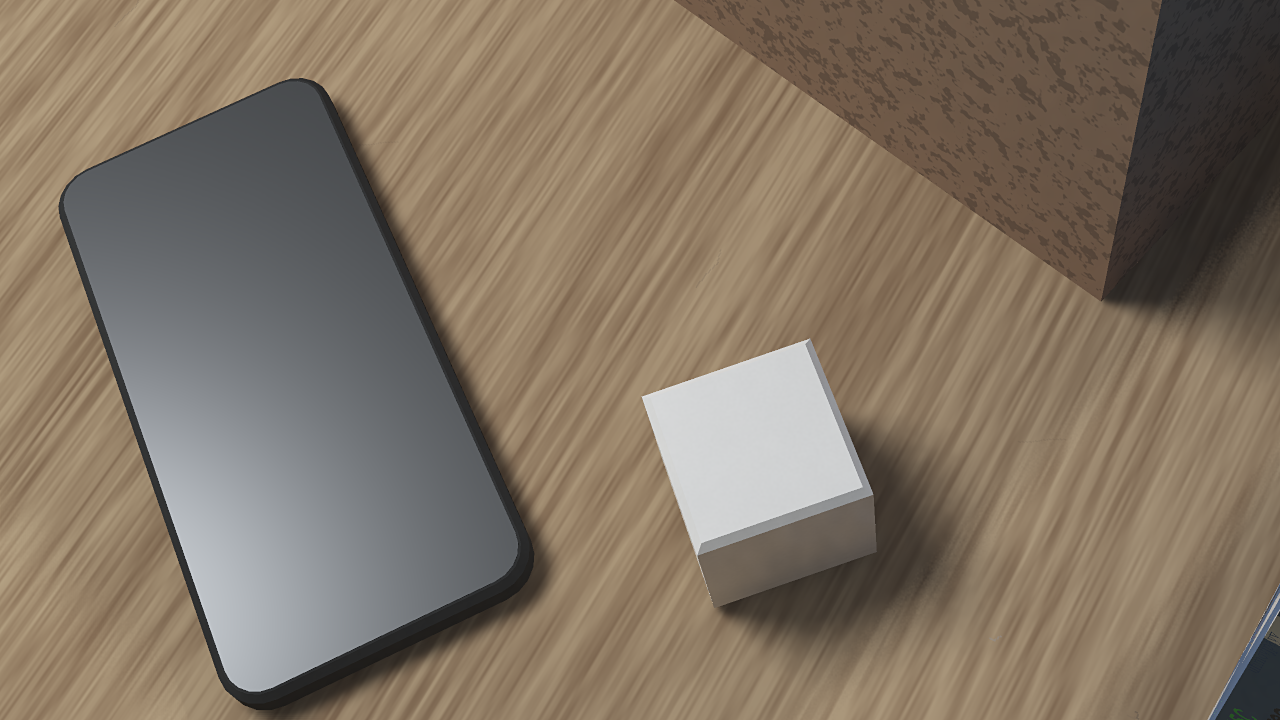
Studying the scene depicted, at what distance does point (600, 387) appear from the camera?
0.382 meters

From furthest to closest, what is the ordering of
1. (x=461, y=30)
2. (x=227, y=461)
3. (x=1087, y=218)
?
(x=461, y=30)
(x=227, y=461)
(x=1087, y=218)

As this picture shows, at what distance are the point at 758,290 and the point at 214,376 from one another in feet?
0.392

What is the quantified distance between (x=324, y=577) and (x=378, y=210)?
0.087m

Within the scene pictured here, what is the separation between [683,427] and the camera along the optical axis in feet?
1.107

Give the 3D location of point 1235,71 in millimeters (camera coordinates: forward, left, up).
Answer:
(342, -114, 55)

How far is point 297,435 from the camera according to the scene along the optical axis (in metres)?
0.378

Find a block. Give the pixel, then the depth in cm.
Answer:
[763, 472], 33.1 cm

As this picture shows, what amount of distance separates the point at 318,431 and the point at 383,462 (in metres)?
0.017

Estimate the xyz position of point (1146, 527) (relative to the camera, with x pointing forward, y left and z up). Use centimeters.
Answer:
(35.2, -10.0, -3.3)

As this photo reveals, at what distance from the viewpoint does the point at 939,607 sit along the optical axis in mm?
351

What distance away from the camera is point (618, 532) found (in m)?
0.367

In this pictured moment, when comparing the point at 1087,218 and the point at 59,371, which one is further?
the point at 59,371

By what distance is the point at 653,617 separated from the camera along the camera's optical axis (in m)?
0.358

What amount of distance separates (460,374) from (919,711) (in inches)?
4.79

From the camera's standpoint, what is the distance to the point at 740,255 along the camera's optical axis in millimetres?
391

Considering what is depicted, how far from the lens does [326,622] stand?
1.176 ft

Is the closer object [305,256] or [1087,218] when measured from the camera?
[1087,218]
